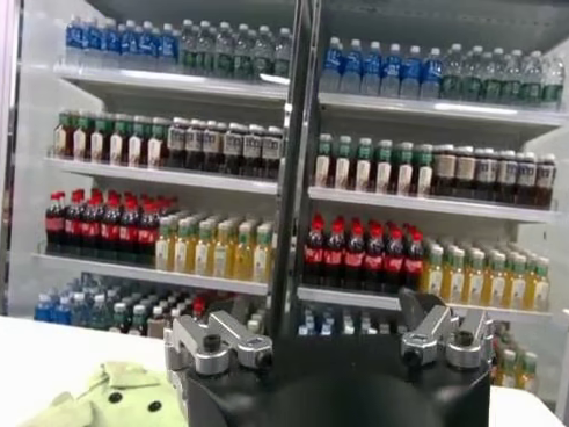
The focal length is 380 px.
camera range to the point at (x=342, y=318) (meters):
1.50
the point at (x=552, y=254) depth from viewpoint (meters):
1.29
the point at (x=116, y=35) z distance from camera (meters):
1.49
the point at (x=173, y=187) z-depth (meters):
1.72
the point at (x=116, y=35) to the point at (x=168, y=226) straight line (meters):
0.75
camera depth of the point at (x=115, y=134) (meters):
1.48
